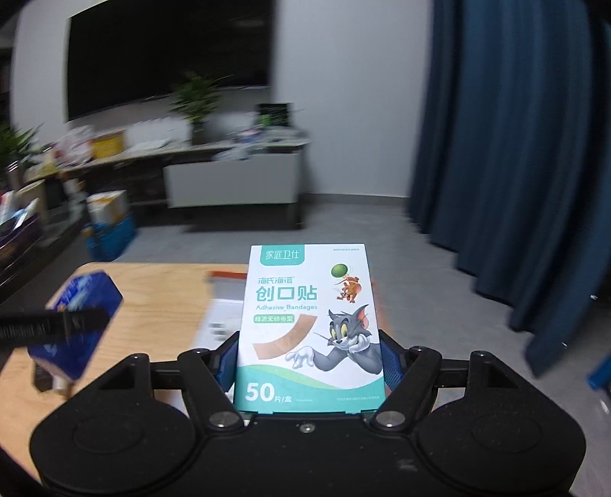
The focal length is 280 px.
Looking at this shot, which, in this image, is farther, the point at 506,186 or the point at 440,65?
the point at 440,65

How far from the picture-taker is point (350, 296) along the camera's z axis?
5.29 inches

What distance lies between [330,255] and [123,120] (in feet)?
6.191

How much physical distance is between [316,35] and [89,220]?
147.4cm

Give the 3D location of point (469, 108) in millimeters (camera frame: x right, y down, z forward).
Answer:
(754, -743, 1011)

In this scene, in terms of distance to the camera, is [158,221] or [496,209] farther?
[158,221]

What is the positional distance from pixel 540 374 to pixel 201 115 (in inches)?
73.02

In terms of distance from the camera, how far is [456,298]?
1.064m

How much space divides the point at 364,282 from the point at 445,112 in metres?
1.482

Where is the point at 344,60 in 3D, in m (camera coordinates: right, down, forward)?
(0.211, -1.187, 1.302)

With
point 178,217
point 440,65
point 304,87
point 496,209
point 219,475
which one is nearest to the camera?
point 219,475

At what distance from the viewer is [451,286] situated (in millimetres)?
1132

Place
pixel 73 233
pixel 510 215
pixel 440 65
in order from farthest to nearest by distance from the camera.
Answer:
pixel 440 65, pixel 510 215, pixel 73 233

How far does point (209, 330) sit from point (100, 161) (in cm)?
145.1

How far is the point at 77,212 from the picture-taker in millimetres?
566

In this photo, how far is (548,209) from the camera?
72.6 centimetres

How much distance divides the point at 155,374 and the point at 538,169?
1.163m

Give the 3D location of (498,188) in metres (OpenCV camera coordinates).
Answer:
(0.802, -0.335, 0.965)

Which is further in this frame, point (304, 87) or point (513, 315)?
point (304, 87)

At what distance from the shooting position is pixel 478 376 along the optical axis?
71 millimetres

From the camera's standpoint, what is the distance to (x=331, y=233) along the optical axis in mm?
1482

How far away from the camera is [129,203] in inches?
51.43

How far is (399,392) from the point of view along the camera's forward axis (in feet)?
0.223
